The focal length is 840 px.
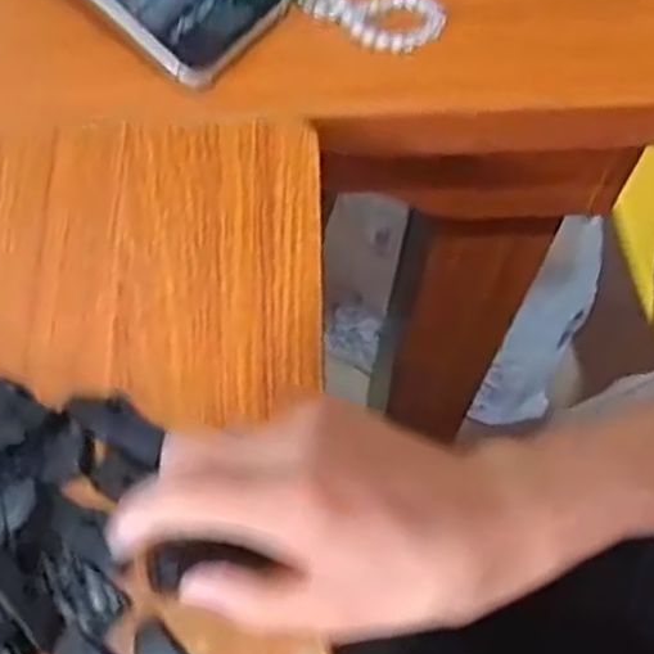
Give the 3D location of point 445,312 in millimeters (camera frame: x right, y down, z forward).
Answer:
(86, -8, 651)

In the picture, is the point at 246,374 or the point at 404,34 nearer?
the point at 246,374

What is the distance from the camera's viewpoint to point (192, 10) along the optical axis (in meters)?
0.434

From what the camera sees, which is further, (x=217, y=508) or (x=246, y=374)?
(x=246, y=374)

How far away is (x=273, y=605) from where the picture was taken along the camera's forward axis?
0.268 m

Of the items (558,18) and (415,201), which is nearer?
(558,18)

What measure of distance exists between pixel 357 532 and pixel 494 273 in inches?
15.07

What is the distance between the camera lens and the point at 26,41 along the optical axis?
0.448 meters

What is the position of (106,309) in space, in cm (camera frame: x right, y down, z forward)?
(-9.9, -0.8, 36.6)

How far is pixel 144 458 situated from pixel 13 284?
114 millimetres

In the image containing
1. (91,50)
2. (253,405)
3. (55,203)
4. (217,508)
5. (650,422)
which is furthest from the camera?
(91,50)

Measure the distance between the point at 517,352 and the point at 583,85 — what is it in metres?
0.466

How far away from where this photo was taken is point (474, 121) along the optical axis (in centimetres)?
43.7

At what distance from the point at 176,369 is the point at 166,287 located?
0.044 meters

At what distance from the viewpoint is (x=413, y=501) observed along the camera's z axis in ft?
0.857

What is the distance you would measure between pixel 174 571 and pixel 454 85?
0.916 feet

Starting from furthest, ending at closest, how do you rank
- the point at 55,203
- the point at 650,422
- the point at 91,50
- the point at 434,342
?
the point at 434,342 → the point at 91,50 → the point at 55,203 → the point at 650,422

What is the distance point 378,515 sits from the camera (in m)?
0.254

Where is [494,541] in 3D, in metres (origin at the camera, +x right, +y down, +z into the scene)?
(0.052, 0.069, 0.269)

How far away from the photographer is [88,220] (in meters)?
0.392

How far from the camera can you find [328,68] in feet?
1.441

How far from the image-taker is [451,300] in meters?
0.638

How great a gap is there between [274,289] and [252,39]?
0.464 feet
